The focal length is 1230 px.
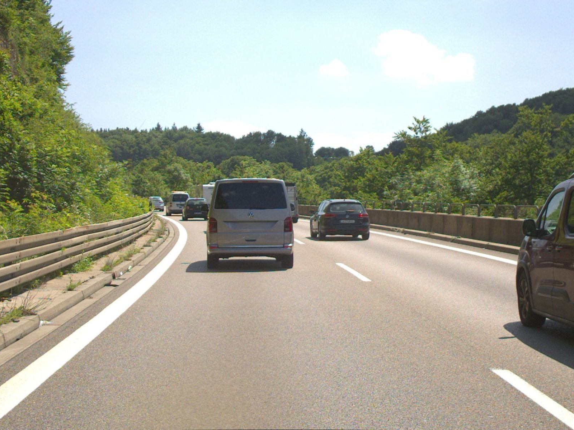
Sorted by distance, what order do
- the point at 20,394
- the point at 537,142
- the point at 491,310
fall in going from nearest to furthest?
the point at 20,394 → the point at 491,310 → the point at 537,142

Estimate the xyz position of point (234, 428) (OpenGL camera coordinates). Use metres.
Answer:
(-0.35, -1.42, -8.25)

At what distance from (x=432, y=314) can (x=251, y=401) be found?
24.6 feet

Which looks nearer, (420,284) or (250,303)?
(250,303)

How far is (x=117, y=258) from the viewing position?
2754 cm

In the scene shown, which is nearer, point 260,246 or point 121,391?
point 121,391

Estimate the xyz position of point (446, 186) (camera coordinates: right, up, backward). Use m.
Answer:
(10.12, 1.83, -78.16)

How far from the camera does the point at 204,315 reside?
634 inches

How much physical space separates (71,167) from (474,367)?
28102 millimetres

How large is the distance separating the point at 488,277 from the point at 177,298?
286 inches

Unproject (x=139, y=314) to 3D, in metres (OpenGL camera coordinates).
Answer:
(-1.93, -1.30, -16.05)

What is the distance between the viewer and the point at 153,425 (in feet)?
27.4

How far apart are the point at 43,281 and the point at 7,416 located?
9906mm

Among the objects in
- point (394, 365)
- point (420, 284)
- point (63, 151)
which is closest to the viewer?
point (394, 365)

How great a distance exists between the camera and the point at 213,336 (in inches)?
534

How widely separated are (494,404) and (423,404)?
0.53 m

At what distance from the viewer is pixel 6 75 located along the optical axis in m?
41.6

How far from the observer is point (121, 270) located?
77.6 ft

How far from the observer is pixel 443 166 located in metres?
78.3

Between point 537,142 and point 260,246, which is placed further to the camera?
point 537,142

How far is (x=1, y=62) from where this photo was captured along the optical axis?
4113 centimetres

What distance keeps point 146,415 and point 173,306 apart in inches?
338

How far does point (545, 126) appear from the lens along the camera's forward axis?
237 feet
